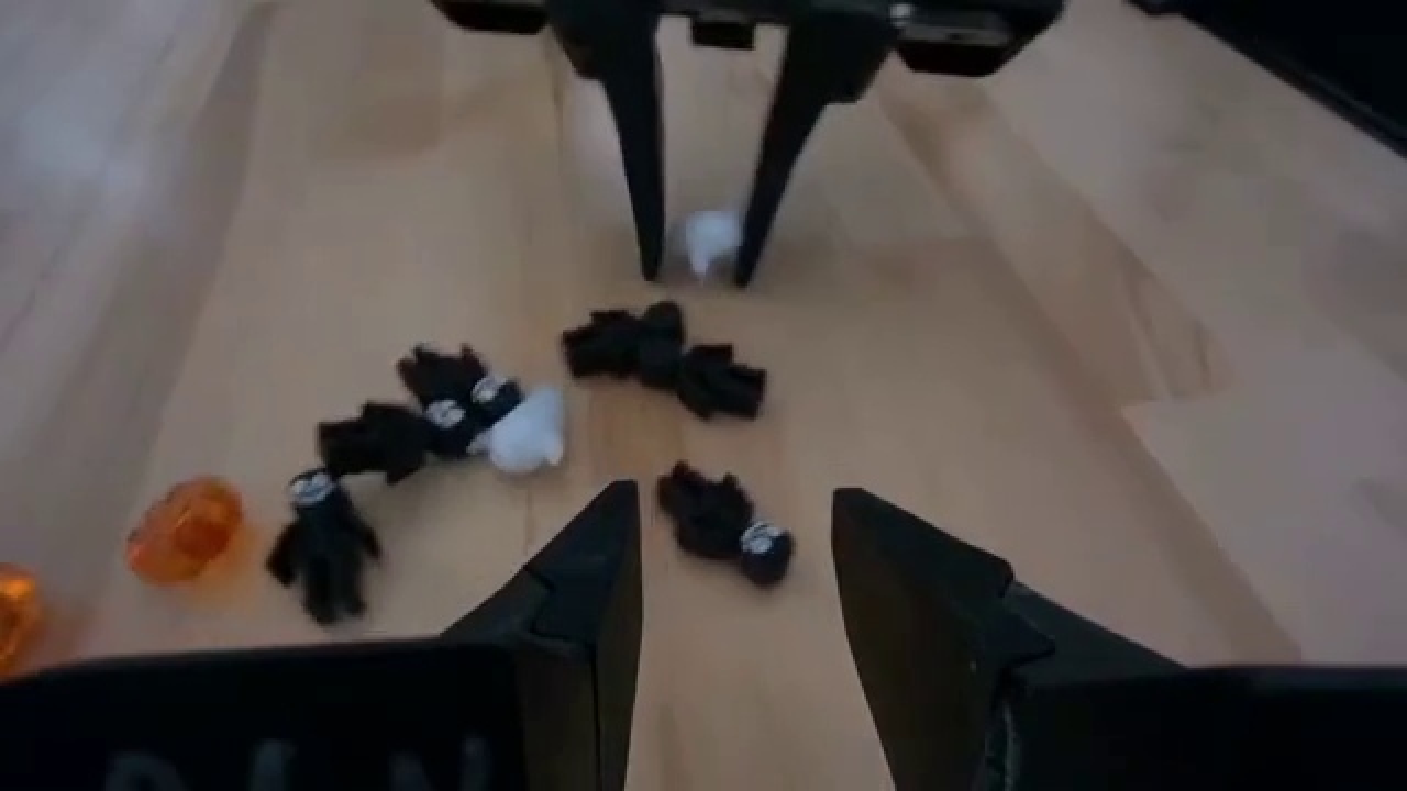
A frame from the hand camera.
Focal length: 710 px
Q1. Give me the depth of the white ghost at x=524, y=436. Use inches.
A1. I'd say 7 in.

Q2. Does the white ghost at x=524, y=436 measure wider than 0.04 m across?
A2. nope

